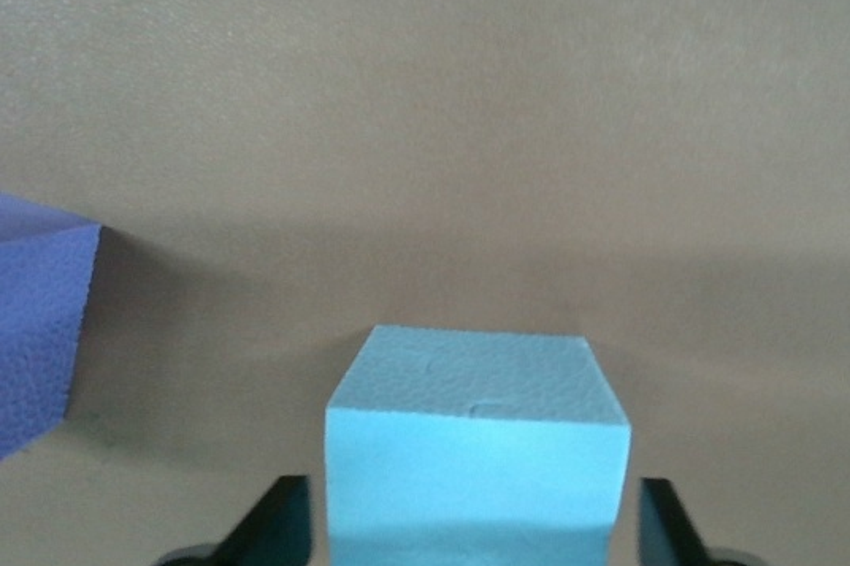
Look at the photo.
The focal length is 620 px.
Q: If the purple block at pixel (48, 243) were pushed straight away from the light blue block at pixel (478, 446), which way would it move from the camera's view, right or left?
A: left
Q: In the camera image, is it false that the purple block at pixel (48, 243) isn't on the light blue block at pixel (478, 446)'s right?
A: no
